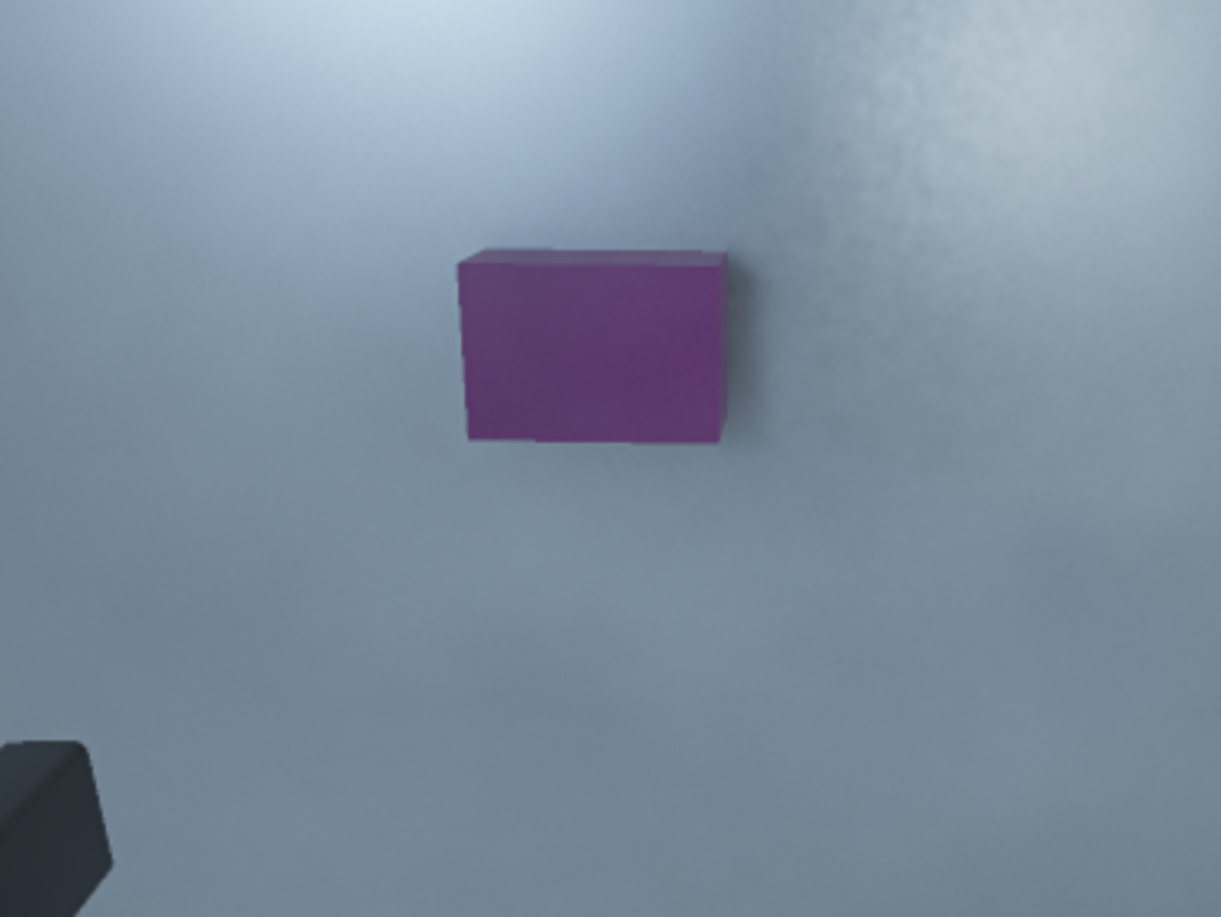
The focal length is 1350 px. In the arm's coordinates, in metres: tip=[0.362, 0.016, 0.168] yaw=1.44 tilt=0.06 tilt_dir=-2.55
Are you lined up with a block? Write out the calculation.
Block: at (594, 344)
Spot straight below the gripper: (725, 526)
Gap right in the picture: about -0.015 m
Gap up in the picture: about 0.030 m
Picture right, in the arm's axes = (cos(yaw), sin(yaw)) = (cos(1.44), sin(1.44)) = (0.130, 0.991)
Picture up, in the arm's axes = (-sin(yaw), cos(yaw)) = (-0.991, 0.130)
Move = gap right * picture right + gap up * picture up = -0.015 * (0.130, 0.991) + 0.030 * (-0.991, 0.130) = (-0.032, -0.011) m
Target = tip + move = (0.362, 0.016) + (-0.032, -0.011) = (0.330, 0.005) m
Distance to move = sqrt((-0.032)^2 + (-0.011)^2) = 0.034 m
Lined up (within 0.02 m)? 0.034 >= 0.02, so no
